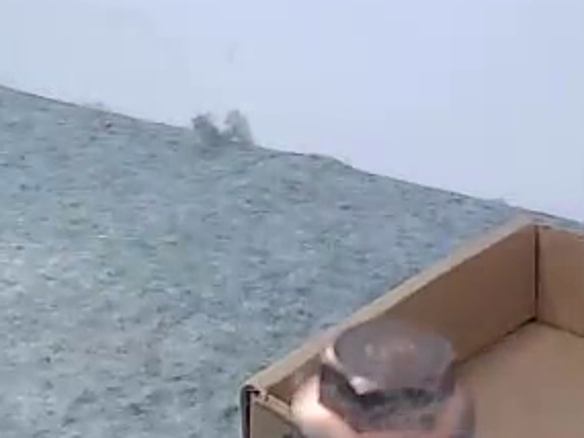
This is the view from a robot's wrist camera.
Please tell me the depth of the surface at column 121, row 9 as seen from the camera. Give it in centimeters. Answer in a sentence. The surface at column 121, row 9 is at a depth of 55.5 centimeters.
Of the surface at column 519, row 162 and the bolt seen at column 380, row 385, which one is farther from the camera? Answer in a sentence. Between the bolt seen at column 380, row 385 and the surface at column 519, row 162, the object deeper in the scene is the surface at column 519, row 162.
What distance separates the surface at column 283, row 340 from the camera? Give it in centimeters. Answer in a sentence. From where the picture was taken, the surface at column 283, row 340 is about 32.6 centimeters away.
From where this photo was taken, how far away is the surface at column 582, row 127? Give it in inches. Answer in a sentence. The estimated depth of the surface at column 582, row 127 from the camera is 16.5 inches.
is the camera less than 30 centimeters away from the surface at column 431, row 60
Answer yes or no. No
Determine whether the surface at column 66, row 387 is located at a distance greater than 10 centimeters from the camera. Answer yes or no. Yes
